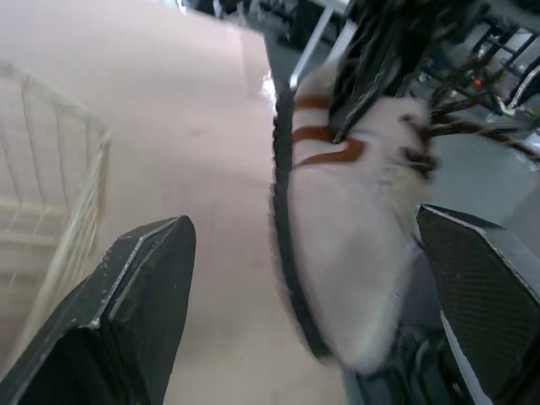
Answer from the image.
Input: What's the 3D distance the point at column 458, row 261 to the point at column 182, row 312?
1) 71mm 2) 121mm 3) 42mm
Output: 1
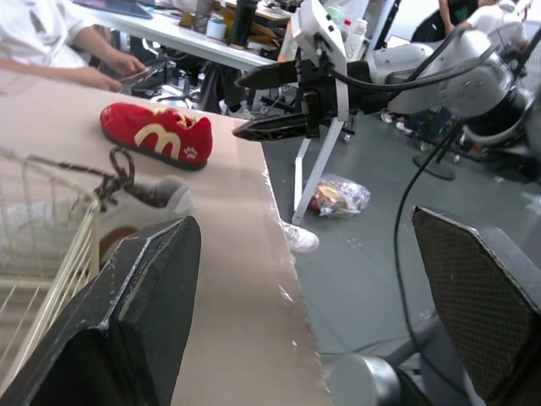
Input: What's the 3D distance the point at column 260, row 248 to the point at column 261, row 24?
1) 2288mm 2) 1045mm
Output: 2
